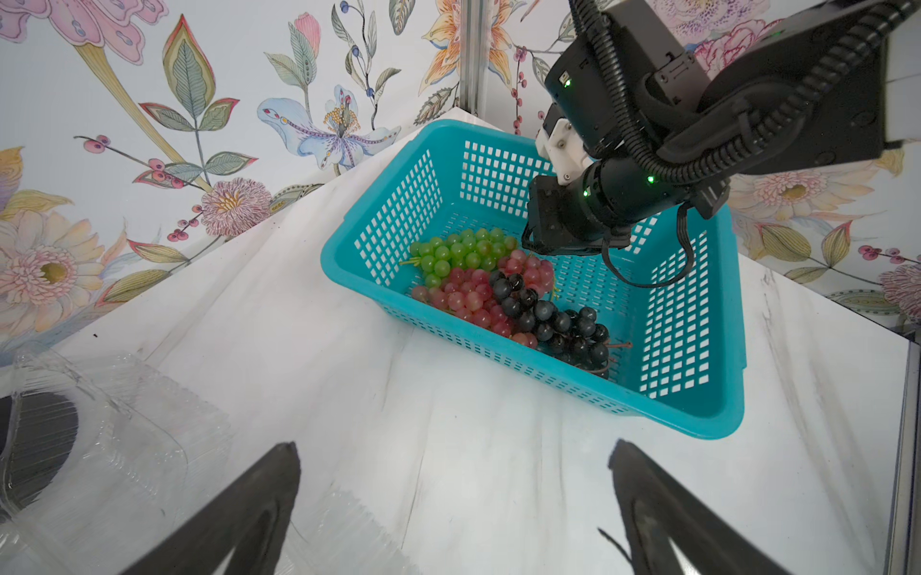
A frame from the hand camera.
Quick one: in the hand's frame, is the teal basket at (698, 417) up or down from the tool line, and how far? The gripper should go 10.0 centimetres down.
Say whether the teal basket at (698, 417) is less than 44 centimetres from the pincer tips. Yes.
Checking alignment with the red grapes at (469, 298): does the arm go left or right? Hmm, right.
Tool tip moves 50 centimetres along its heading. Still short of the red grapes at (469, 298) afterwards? No.
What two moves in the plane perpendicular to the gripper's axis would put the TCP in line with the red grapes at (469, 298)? It's 1.3 centimetres right and 7.8 centimetres down in the gripper's frame.
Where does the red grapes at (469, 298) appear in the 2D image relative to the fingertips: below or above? In the 2D image, the red grapes at (469, 298) is above the fingertips.
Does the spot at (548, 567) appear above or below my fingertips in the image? In the image, the spot at (548, 567) is below the fingertips.
